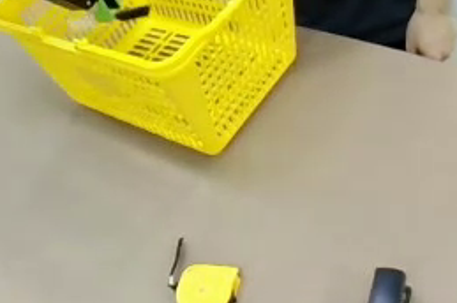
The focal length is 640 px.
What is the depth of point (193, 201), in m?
0.741
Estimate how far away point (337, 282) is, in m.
0.606
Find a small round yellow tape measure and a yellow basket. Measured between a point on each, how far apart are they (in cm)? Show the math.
Small round yellow tape measure: at (205, 293), depth ≈ 63.0 cm
Yellow basket: at (180, 73), depth ≈ 62.6 cm
Difference across the image ≈ 22.0 cm
Depth difference = 63.0 - 62.6 = 0.4 cm
Distance = sqrt(difference across the image^2 + depth difference^2) = sqrt(22.0^2 + 0.4^2) = 22.0 cm
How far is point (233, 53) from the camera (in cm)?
68.2
